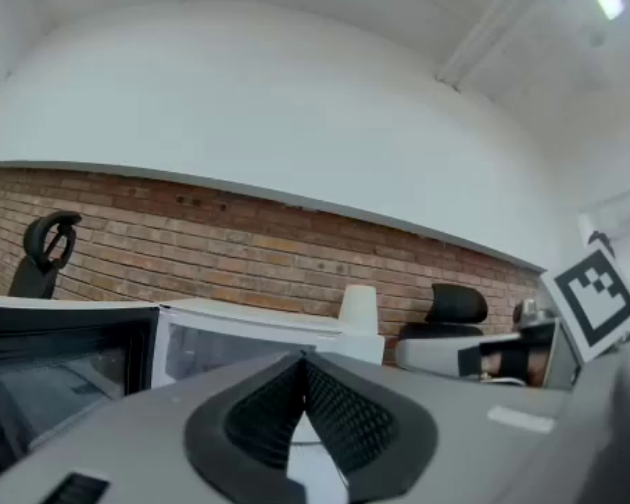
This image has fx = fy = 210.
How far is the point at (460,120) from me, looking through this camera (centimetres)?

122.2 cm

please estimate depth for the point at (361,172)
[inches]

34.2 in

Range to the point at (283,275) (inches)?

33.1 in

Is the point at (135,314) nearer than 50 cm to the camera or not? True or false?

True

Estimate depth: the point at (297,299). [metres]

0.834 m

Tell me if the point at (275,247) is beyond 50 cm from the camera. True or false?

True

